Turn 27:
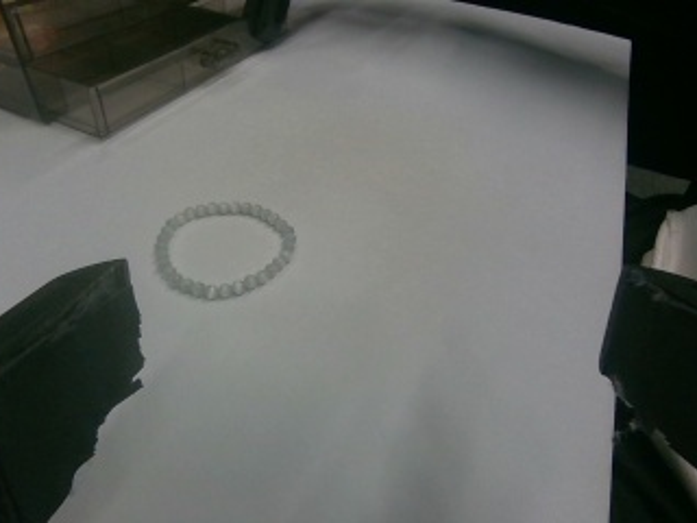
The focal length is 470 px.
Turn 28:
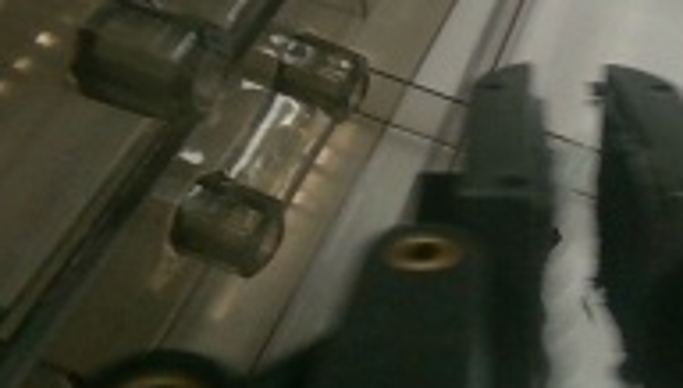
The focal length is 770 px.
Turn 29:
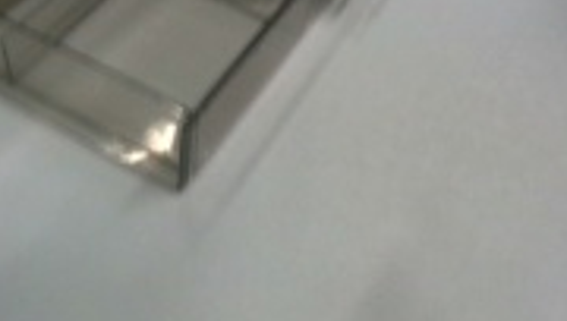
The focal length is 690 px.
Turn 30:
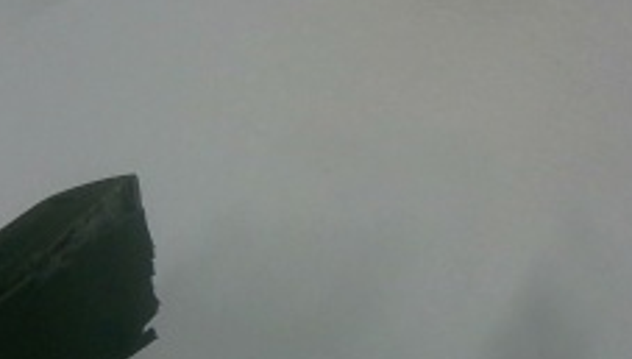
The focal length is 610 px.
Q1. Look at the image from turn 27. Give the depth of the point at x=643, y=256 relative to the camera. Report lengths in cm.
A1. 31.5 cm

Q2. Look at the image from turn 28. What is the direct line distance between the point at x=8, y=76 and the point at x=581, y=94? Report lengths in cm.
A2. 12.9 cm

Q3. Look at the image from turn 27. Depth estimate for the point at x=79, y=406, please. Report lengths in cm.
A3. 6.7 cm

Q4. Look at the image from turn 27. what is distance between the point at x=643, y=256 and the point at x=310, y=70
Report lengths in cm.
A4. 27.4 cm

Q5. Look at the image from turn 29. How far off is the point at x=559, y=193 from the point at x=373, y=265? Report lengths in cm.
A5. 6.8 cm

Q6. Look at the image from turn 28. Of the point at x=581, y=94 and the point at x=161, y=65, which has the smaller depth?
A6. the point at x=161, y=65

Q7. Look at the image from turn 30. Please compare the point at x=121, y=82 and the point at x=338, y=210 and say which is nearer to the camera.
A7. the point at x=338, y=210

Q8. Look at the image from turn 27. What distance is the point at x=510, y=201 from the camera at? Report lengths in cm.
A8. 27.3 cm

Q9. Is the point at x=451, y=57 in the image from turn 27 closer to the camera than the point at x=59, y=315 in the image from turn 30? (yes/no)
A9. no

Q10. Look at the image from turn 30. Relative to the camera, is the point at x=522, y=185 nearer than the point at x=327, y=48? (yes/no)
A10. yes

